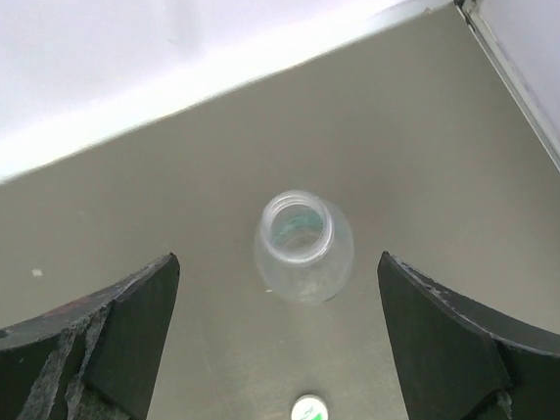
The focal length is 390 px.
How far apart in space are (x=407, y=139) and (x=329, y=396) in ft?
0.892

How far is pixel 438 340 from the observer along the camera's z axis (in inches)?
3.66

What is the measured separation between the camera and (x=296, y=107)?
1.420ft

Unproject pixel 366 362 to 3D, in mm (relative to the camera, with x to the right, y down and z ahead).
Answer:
(82, 144, 358)

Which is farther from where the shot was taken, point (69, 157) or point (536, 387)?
point (69, 157)

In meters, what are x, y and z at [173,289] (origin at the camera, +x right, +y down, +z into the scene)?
(-0.040, 0.030, 0.145)

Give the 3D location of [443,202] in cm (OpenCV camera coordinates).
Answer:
(16.7, -0.8, 38.9)

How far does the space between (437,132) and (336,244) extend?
0.882 ft

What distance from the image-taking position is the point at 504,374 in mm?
65

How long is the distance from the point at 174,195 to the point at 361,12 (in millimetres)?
309

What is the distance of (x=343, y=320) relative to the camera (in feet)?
1.211

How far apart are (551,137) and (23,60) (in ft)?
1.739

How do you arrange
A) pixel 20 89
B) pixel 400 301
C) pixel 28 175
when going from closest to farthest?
pixel 400 301 < pixel 20 89 < pixel 28 175

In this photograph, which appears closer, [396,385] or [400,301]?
[400,301]

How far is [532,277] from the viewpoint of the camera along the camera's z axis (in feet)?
1.186

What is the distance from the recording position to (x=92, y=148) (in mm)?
447

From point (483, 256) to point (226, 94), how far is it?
327 millimetres

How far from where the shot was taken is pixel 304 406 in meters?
0.345

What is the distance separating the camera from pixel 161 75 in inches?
17.15

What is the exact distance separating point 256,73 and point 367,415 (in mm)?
382

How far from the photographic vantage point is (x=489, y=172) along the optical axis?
0.392 m

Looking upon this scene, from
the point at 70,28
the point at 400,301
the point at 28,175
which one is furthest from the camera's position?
the point at 28,175

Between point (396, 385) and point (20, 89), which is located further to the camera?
point (20, 89)
